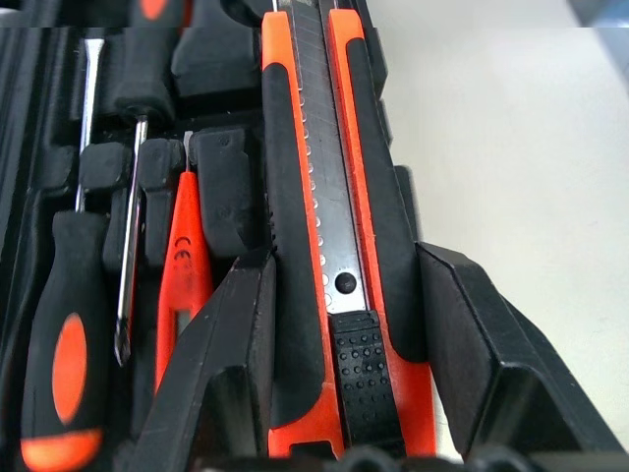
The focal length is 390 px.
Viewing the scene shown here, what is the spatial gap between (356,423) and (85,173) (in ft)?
0.42

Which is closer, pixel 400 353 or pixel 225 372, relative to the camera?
pixel 225 372

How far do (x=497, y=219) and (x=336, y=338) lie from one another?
8.7 cm

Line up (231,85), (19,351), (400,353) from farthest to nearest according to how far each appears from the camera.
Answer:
(231,85), (19,351), (400,353)

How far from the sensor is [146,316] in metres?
0.13

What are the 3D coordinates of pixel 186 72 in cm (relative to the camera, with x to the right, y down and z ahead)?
(-5.2, -6.7, 15.6)

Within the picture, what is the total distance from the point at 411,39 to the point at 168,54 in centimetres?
10.9

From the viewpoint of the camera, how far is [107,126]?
0.16 m

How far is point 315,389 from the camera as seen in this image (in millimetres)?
90

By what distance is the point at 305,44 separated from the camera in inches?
5.45

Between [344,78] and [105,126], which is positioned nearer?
[344,78]

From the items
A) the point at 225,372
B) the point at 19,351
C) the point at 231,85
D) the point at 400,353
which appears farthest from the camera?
the point at 231,85

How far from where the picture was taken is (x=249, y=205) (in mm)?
128

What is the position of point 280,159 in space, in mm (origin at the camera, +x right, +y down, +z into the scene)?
(-11, -24, 119)

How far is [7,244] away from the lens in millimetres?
130

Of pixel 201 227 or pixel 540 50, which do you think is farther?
pixel 540 50

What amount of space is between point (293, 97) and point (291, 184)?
0.03m

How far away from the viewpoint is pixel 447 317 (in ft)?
0.26

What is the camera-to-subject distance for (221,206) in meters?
0.13

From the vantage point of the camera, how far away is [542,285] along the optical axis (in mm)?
136

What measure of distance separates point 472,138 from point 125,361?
153 mm

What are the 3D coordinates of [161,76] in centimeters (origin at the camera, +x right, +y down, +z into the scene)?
(-6.2, -6.5, 15.6)

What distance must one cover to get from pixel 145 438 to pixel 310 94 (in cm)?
11.0
